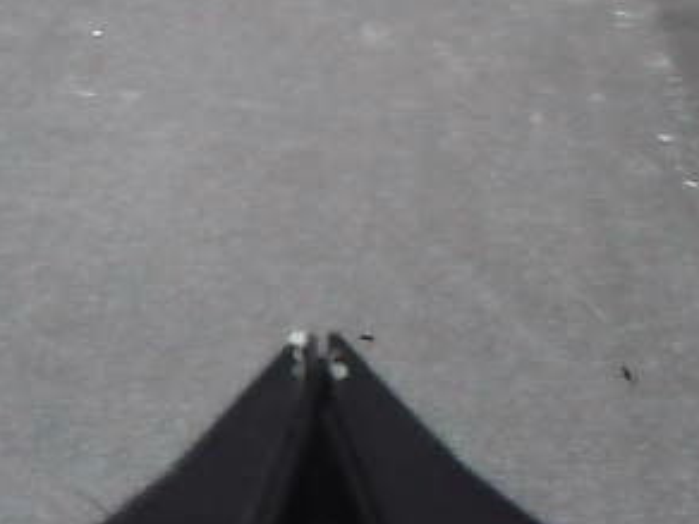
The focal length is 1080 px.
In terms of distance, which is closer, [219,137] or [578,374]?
[578,374]

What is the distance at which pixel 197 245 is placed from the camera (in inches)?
13.30

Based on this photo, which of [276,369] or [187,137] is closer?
[276,369]

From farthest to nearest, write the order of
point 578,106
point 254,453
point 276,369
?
point 578,106 → point 276,369 → point 254,453

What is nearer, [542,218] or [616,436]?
[616,436]

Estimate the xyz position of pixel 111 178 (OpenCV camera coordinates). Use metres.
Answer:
(-0.080, -0.028, 0.362)

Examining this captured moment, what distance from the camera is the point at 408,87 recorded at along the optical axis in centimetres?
42.4

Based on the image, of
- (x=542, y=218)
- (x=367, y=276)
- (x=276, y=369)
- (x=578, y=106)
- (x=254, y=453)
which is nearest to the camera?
(x=254, y=453)

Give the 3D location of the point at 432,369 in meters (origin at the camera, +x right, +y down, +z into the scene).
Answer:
(0.023, 0.029, 0.304)

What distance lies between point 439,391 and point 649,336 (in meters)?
0.07

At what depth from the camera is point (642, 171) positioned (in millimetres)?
391

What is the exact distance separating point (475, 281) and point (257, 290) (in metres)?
0.07

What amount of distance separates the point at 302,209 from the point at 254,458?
259 mm

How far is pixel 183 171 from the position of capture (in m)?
0.37

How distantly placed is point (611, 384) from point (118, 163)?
17.6 centimetres

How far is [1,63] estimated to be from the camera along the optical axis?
1.366 feet

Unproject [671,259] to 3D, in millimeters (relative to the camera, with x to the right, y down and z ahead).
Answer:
(102, -1, 351)

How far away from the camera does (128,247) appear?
1.096ft

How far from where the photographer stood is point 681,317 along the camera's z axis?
0.33 metres

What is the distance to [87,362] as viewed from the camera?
11.64 inches

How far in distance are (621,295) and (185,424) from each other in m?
0.14

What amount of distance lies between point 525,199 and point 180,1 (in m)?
0.19

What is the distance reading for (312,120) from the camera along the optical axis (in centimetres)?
40.0
